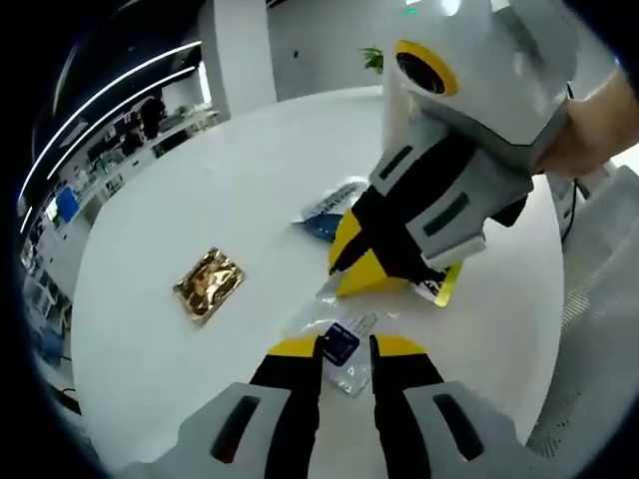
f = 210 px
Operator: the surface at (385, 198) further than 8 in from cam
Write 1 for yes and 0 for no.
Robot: 0
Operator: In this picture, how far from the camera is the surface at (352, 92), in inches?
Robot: approx. 36.7 in
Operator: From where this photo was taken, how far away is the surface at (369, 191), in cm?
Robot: approx. 12.7 cm
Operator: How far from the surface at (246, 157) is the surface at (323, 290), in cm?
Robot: approx. 33.0 cm
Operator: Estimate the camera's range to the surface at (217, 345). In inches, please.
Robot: approx. 4.8 in
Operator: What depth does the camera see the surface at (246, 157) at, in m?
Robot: approx. 0.350 m
